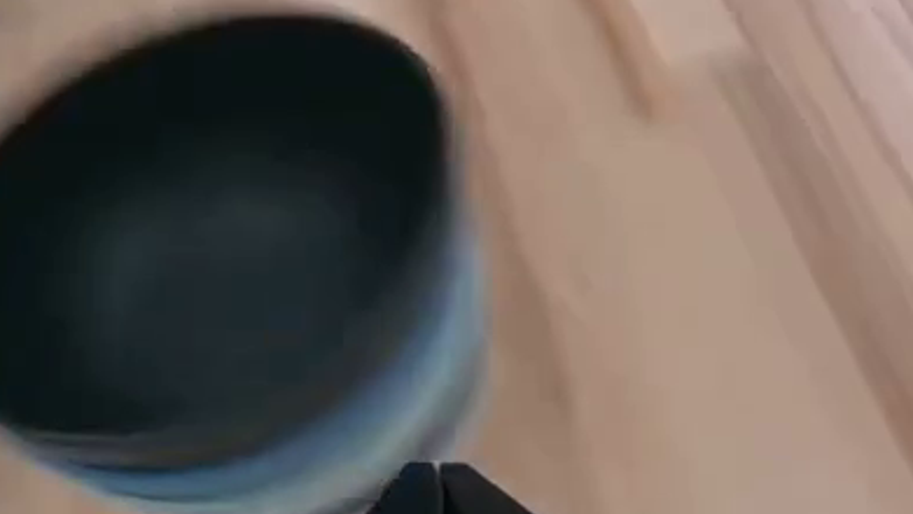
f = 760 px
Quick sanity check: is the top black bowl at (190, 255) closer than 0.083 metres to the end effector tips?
Nope.
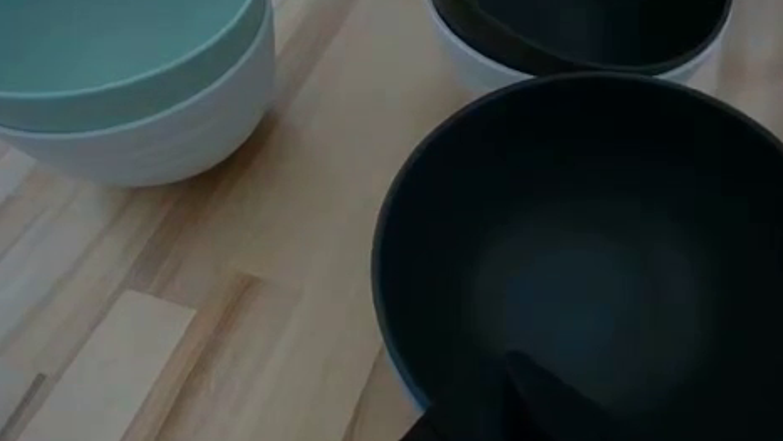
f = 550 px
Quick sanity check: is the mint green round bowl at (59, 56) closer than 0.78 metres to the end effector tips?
Yep.
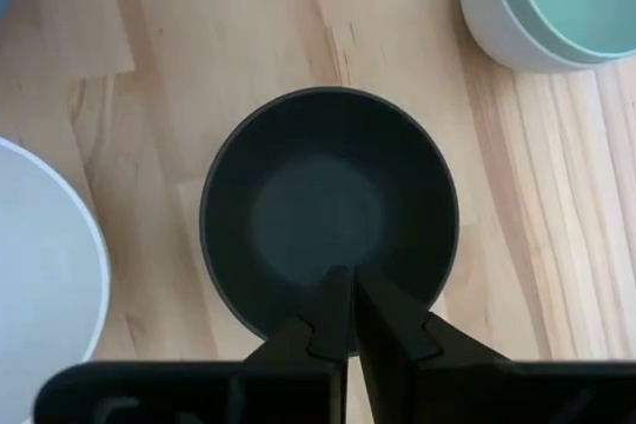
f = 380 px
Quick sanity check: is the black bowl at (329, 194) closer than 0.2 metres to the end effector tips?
Yep.
